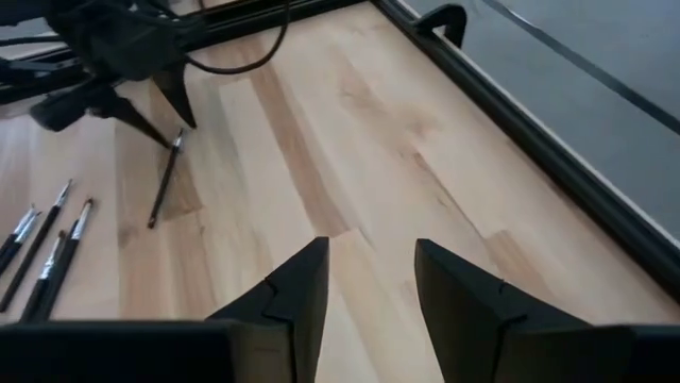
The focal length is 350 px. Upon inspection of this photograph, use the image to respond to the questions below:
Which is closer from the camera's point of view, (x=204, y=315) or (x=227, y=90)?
(x=204, y=315)

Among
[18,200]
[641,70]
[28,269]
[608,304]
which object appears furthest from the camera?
[641,70]

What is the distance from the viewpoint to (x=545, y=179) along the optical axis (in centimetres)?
32.9

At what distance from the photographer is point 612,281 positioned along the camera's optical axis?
26.8 cm

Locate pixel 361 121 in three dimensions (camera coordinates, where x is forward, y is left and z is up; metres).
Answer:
(0.393, -0.025, 0.081)

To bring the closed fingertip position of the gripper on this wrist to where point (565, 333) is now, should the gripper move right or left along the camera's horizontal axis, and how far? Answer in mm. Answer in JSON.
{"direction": "right", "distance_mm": 19}

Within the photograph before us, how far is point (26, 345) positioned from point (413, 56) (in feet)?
1.59

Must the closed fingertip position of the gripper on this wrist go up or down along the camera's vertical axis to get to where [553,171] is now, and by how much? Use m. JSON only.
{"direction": "up", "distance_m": 0.038}

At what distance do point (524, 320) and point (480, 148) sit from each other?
32.8 cm

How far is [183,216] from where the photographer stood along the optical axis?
33.5 cm

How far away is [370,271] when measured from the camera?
0.945 ft

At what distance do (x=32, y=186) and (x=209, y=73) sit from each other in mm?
242

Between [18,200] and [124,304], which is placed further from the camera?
[18,200]

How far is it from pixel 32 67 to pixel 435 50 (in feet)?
1.74

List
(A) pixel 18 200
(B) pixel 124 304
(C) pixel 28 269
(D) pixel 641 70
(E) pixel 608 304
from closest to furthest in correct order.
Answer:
1. (E) pixel 608 304
2. (B) pixel 124 304
3. (C) pixel 28 269
4. (A) pixel 18 200
5. (D) pixel 641 70

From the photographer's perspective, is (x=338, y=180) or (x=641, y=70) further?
(x=641, y=70)

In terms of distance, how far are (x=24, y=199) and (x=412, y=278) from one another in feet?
1.33

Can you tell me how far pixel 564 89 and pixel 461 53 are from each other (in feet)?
5.18

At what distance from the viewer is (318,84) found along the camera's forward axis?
43.8 centimetres

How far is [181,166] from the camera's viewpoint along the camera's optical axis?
14.70 inches

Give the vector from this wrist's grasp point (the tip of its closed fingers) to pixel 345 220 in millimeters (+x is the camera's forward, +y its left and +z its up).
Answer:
(210, 5, -7)

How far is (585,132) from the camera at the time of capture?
1.49 m

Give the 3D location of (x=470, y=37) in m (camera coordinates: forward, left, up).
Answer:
(1.964, -0.745, 0.888)

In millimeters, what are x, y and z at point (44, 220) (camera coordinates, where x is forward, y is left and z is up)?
(344, 298, -28)

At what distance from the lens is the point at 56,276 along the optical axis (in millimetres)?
303

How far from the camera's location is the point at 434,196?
0.33 metres

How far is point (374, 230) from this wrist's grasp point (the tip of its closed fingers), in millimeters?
203
